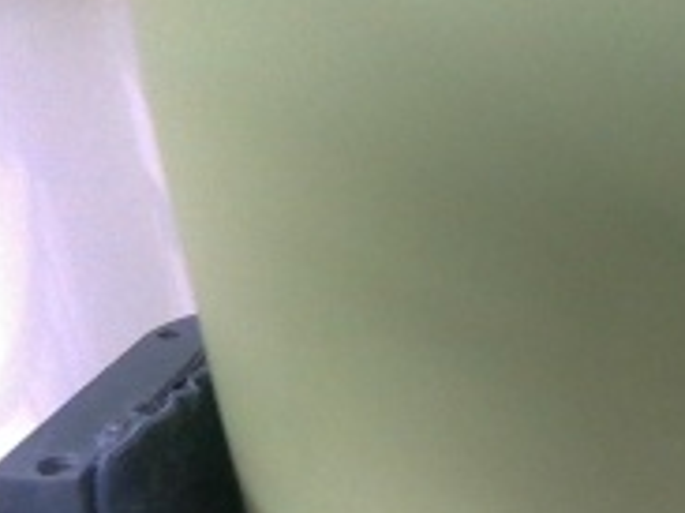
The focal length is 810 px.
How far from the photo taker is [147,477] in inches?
2.90

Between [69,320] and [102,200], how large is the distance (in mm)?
18

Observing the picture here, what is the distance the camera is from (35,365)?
0.374 ft

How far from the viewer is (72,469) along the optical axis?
2.67 inches

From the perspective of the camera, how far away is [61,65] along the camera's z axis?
0.115 m

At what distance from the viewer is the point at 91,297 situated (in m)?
0.121

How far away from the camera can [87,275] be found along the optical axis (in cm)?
12.9

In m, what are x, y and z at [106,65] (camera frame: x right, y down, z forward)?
(-0.030, -0.025, 0.117)

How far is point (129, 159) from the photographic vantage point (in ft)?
0.410

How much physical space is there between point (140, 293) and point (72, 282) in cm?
2.0

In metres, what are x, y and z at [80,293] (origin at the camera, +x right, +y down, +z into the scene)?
(-0.038, 0.006, 0.130)

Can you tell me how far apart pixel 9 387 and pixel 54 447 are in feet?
0.152

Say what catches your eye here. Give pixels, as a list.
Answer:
- green bottle [593, 219]

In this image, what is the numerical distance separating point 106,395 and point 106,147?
0.052 m

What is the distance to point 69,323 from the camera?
121 millimetres
